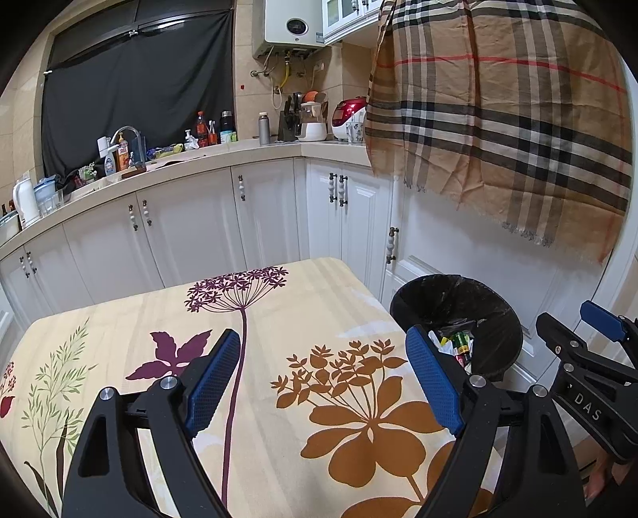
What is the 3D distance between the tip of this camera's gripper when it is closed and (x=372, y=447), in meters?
0.128

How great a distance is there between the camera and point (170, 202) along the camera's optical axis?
34.36 inches

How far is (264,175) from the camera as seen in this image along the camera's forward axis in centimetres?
103.3

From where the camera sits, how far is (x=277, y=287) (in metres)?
0.364

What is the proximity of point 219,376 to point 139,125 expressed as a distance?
1726mm

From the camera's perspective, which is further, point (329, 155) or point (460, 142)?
point (329, 155)

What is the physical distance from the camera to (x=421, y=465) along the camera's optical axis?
0.139 metres

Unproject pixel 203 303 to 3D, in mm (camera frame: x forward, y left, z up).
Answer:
(332, 177, -53)

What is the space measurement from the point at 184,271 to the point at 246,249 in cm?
32.8

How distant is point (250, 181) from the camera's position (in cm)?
101.7

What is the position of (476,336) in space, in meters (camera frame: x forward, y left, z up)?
(0.438, -0.333, -0.149)

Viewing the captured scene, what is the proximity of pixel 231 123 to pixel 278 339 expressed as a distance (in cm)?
156.0

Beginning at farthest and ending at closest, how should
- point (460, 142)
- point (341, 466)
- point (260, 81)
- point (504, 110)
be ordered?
point (260, 81) > point (460, 142) > point (504, 110) > point (341, 466)

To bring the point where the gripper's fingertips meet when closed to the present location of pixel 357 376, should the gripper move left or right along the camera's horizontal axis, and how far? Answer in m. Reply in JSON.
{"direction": "right", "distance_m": 0.035}

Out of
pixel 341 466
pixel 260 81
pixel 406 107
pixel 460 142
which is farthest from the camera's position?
pixel 260 81

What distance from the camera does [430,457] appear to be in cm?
14.4

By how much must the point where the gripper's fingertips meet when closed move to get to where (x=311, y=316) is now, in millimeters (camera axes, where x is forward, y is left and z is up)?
(176, 14, -28)

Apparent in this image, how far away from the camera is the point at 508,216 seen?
1.111 feet

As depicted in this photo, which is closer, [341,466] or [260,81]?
[341,466]

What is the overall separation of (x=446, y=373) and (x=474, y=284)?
490 mm

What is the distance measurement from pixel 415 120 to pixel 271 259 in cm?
98.8

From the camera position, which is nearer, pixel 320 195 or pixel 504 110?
pixel 504 110

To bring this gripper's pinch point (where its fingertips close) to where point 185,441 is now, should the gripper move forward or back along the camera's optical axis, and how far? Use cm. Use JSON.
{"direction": "back", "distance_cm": 8.5}

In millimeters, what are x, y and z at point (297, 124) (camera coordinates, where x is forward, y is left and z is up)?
(1252, 148, 833)

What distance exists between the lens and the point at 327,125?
1.222m

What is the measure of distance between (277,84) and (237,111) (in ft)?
1.058

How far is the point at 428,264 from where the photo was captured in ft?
2.037
